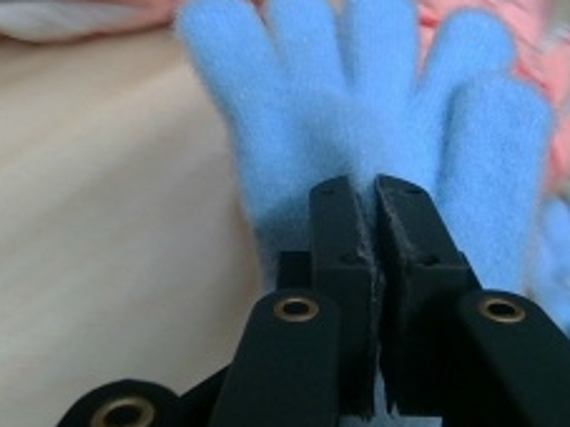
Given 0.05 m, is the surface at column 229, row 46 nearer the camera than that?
no
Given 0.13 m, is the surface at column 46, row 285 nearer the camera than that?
no
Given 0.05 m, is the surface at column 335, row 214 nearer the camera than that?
no
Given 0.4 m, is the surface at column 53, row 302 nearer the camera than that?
yes
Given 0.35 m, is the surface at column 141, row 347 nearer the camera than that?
yes
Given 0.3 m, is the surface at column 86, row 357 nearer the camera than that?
yes
